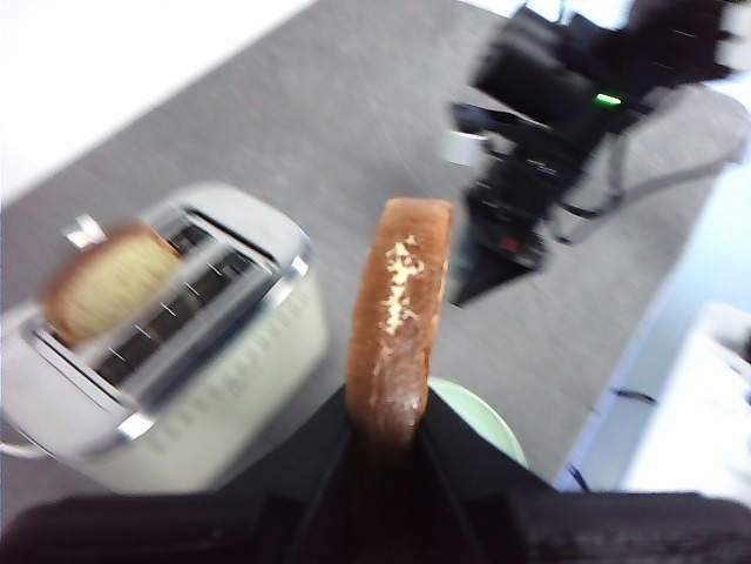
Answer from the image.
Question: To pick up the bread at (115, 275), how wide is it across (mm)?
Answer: 58 mm.

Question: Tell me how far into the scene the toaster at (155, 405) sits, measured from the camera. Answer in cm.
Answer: 38.1 cm.

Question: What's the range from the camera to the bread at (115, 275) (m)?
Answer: 0.411 m.

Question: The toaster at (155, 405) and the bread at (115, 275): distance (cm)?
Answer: 10.7 cm.

